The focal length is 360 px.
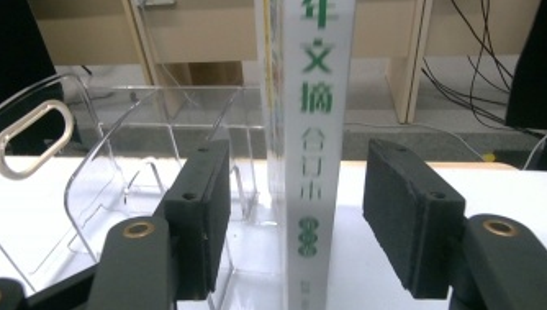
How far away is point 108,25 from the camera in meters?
1.539

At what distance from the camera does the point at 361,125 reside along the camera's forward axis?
66.61 inches

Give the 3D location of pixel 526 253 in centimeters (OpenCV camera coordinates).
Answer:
(4.3, 1.7, 6.1)

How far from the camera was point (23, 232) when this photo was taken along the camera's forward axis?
0.277m

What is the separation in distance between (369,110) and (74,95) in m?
1.627

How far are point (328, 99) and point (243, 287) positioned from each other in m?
0.232

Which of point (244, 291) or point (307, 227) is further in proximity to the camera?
point (244, 291)

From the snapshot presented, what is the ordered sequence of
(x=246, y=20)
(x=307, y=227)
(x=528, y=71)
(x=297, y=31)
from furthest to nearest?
(x=246, y=20), (x=528, y=71), (x=307, y=227), (x=297, y=31)

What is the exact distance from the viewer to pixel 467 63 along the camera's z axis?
2.078 metres

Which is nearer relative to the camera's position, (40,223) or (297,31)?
(297,31)

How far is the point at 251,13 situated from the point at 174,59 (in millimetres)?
432

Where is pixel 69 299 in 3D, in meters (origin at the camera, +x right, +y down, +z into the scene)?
(-0.036, 0.025, 0.062)

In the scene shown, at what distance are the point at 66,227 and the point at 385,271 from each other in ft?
0.934

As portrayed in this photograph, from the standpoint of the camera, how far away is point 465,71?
6.655 ft

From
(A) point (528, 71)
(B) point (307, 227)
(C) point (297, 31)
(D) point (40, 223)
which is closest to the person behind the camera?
(C) point (297, 31)

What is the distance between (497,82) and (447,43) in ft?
2.003

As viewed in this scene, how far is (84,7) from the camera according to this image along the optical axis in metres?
1.502

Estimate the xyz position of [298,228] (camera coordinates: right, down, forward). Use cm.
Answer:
(0.9, 2.6, 12.6)

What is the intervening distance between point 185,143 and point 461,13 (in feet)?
4.453

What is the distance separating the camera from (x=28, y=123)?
10.84 inches

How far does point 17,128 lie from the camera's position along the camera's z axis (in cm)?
26.4

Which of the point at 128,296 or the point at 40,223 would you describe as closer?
the point at 128,296

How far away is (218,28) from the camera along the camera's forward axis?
149.8 cm
